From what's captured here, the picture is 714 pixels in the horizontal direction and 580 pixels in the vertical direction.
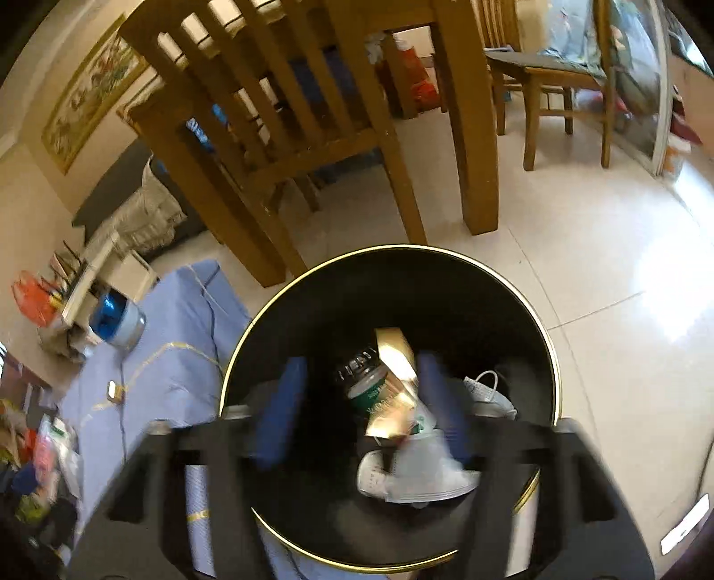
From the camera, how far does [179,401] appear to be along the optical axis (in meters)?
0.160

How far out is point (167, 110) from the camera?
40.7 cm

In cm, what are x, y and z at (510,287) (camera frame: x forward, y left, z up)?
(16.5, -10.1, 0.0)

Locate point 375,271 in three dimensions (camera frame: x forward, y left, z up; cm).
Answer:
(23.7, -1.3, 1.4)

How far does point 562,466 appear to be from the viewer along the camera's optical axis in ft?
0.149

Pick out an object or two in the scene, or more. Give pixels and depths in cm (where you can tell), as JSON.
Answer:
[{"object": "dark cap", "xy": [358, 365], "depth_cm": 27.6}, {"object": "white face mask", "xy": [419, 473]}]

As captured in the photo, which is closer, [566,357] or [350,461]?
[350,461]

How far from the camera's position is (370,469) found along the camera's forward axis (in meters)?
0.240

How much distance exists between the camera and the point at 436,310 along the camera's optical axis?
244 millimetres

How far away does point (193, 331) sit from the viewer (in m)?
0.232

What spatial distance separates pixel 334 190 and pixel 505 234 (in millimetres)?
757

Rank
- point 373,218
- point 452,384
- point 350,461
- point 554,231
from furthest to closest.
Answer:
1. point 373,218
2. point 554,231
3. point 350,461
4. point 452,384

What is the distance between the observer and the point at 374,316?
269 mm

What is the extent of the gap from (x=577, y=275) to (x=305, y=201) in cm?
110.0

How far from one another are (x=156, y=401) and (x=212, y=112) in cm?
55.4

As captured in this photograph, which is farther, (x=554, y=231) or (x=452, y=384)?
(x=554, y=231)

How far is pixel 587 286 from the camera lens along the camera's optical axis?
21.23 inches

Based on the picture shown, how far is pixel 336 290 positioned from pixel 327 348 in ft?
0.218
